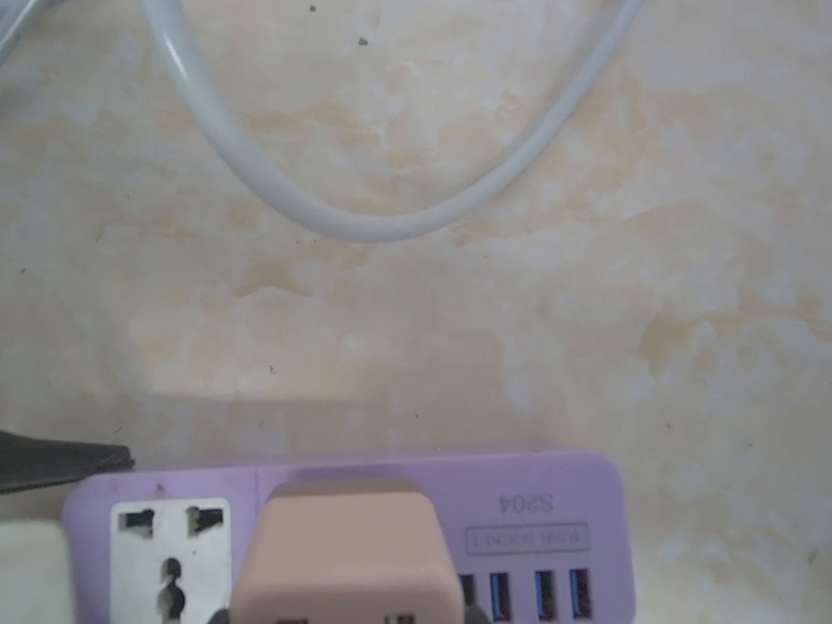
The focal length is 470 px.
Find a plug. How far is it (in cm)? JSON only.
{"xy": [347, 566], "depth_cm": 8.2}
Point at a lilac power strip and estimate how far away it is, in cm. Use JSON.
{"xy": [531, 510], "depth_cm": 12.3}
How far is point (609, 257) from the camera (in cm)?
16.3
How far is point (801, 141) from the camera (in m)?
0.166
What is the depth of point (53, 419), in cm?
16.1
